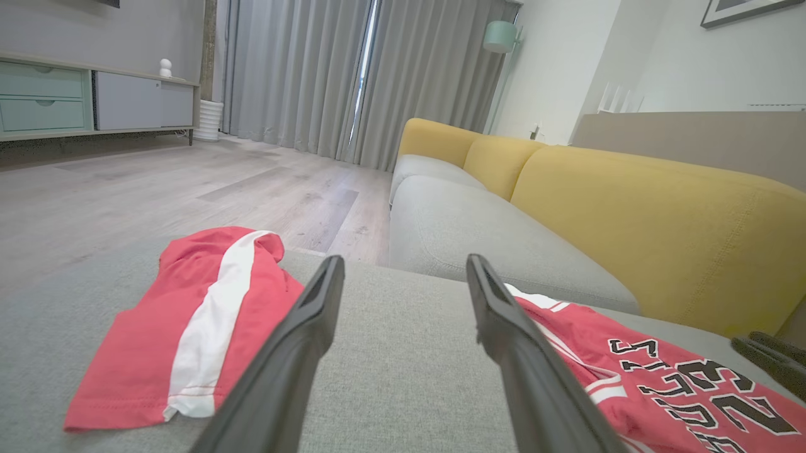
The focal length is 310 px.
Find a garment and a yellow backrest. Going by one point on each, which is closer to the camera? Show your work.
Garment: at (183, 341), depth ≈ 20.9 cm
Yellow backrest: at (692, 228), depth ≈ 68.4 cm
Compare the depths: 20.9 < 68.4
Closer to the camera: garment
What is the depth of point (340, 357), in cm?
26.3
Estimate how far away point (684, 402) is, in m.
0.291
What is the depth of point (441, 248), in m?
0.699
